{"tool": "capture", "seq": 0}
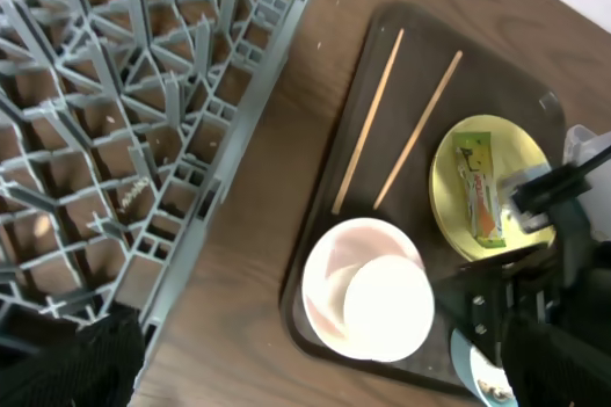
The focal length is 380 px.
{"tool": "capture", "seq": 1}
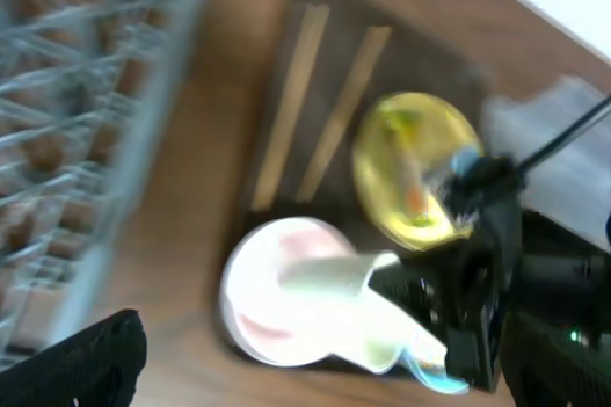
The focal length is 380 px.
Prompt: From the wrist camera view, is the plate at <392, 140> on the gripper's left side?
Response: No.

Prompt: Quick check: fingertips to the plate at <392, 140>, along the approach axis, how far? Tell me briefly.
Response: Around 34.3 centimetres to go.

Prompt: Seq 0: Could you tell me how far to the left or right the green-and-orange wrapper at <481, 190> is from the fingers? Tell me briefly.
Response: Roughly 18.4 centimetres to the right for the green-and-orange wrapper at <481, 190>.

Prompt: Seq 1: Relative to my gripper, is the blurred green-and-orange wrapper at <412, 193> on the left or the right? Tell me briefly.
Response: Pretty sure it's right.

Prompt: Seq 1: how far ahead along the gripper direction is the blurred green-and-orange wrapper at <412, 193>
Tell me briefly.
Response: 32.0 centimetres more.

